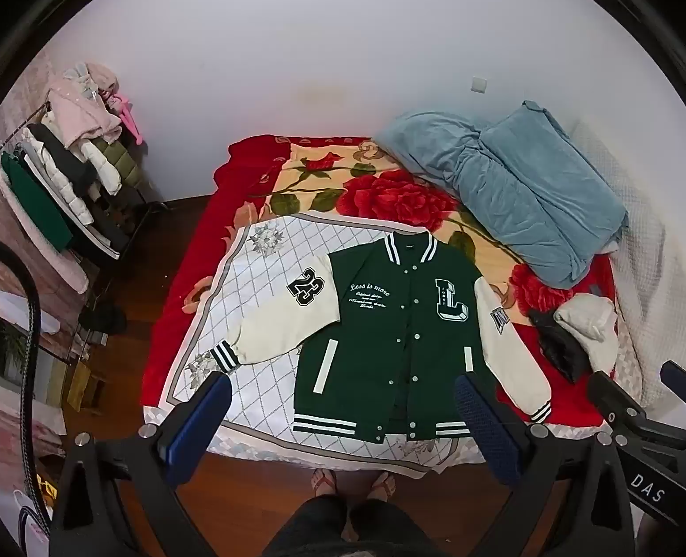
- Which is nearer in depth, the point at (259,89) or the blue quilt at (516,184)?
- the blue quilt at (516,184)
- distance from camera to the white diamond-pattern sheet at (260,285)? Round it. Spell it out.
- ninety-one centimetres
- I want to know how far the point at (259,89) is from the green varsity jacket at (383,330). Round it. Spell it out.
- one hundred forty-one centimetres
